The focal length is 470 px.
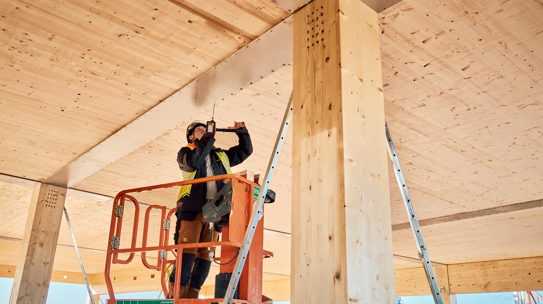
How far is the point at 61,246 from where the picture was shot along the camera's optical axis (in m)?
12.4

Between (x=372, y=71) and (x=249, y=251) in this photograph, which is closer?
(x=372, y=71)

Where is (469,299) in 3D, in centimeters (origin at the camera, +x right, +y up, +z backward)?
(640, -476, -1502)

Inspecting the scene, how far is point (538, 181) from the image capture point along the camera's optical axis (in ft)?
22.9

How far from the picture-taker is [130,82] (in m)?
4.64

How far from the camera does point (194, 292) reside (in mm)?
3900

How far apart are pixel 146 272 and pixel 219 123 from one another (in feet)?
37.3

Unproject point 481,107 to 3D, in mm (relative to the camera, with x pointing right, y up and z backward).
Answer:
(2263, 478, -5008)

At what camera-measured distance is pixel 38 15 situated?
3732 mm

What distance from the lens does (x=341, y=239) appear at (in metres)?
2.45

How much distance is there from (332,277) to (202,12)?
2290 mm

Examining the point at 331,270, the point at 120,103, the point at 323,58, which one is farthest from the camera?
the point at 120,103

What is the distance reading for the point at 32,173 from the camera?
22.6 ft

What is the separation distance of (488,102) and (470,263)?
34.2 ft

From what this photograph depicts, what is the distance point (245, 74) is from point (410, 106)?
6.37 ft

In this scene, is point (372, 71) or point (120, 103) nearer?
point (372, 71)

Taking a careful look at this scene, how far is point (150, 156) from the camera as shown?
6512mm

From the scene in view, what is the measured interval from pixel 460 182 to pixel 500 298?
11.5 m

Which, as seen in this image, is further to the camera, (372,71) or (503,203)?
(503,203)

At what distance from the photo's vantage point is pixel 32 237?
668 centimetres

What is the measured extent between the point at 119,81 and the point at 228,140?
1.76 meters

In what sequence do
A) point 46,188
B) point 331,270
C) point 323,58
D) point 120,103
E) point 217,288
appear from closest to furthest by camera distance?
point 331,270
point 323,58
point 217,288
point 120,103
point 46,188

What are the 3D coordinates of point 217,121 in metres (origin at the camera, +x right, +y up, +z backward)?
(-0.65, 0.37, -5.56)
